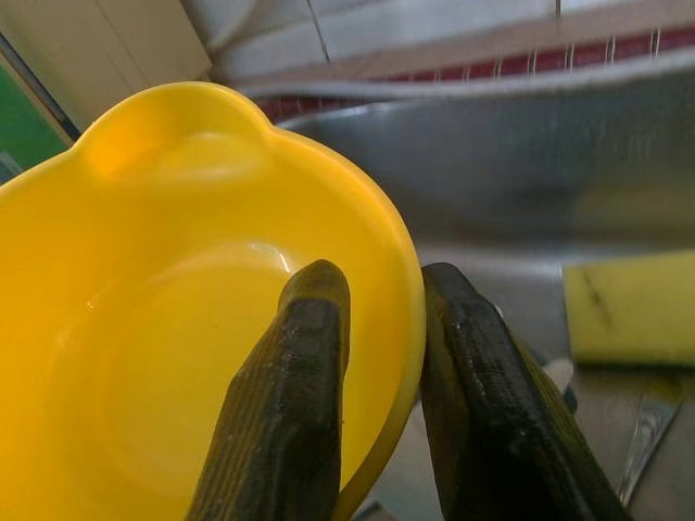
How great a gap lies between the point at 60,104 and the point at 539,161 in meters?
0.316

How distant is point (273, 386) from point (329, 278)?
0.028 m

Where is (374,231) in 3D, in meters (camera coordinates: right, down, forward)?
(0.006, -0.005, 0.099)

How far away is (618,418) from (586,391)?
0.020 m

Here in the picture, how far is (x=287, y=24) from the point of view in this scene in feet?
1.219

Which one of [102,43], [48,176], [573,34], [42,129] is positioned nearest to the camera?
[48,176]

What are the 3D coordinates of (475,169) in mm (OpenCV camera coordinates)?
(84, -55, 285)

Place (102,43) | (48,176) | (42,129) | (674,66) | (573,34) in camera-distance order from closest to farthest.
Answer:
(48,176), (674,66), (573,34), (42,129), (102,43)

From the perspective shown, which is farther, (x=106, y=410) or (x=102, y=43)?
(x=102, y=43)

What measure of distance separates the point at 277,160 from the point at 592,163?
19.8 centimetres

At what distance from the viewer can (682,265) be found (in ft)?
0.826

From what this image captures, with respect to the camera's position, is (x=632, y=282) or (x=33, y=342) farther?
(x=632, y=282)

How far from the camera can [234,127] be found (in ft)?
0.453

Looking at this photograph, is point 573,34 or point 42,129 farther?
point 42,129

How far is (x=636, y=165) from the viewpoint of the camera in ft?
0.773

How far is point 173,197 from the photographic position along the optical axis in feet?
0.487

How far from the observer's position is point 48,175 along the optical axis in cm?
12.9

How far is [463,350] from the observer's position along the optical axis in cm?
6.6

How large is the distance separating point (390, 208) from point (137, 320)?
10.7 cm

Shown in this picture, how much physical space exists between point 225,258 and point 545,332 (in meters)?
0.216

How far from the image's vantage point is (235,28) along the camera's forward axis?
39.4cm

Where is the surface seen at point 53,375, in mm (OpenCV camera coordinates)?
(-94, 39, 140)

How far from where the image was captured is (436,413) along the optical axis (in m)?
0.074
